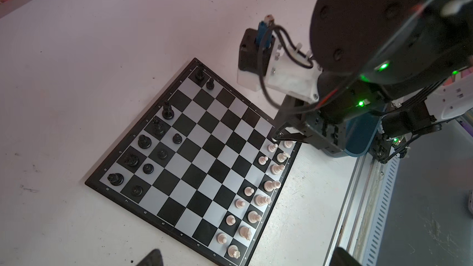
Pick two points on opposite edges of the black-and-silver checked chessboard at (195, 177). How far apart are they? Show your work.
Real size: about 27.7 cm
Edges: (163, 231), (245, 98)
Apparent size = sqrt((245 - 163)^2 + (231 - 98)^2) = 156 px
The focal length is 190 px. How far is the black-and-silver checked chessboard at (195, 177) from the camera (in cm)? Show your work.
Distance from the camera = focal length * real size / apparent size = 190 * 27.7 / 156 = 33.7 cm
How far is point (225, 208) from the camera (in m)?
0.331
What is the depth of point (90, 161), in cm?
29.4
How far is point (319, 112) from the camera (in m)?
0.202
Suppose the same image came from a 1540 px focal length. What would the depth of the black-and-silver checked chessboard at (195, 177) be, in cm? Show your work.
Distance from the camera = focal length * real size / apparent size = 1540 * 27.7 / 156 = 273.4 cm
